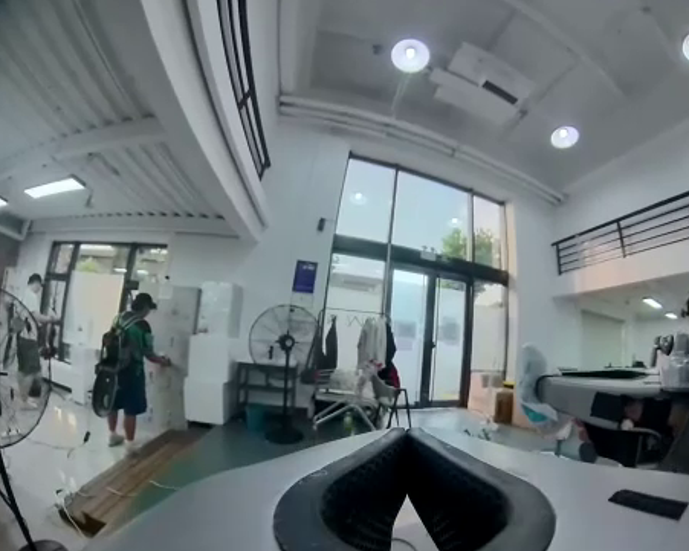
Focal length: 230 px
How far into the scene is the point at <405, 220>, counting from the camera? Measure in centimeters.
393.7cm
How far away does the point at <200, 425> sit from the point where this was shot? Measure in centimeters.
229.4cm
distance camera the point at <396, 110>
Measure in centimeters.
365.5cm
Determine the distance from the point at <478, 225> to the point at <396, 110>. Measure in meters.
2.649m
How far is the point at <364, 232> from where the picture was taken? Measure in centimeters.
375.6cm
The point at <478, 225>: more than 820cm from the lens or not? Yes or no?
no
